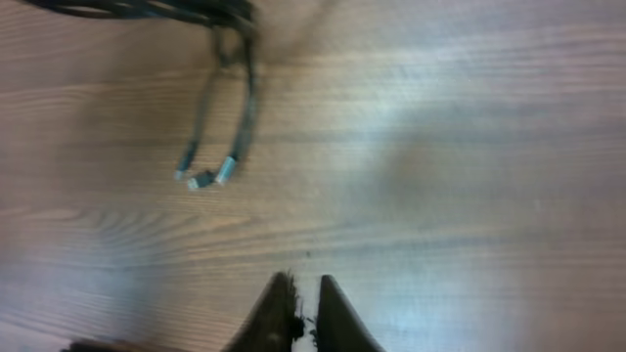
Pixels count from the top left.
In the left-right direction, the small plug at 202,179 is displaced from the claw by 12 cm to the left.
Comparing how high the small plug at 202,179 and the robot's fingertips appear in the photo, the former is higher.
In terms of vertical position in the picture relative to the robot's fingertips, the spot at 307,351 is further down.
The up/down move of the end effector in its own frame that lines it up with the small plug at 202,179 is 8 cm down.
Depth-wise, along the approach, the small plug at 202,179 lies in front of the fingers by 25 cm.
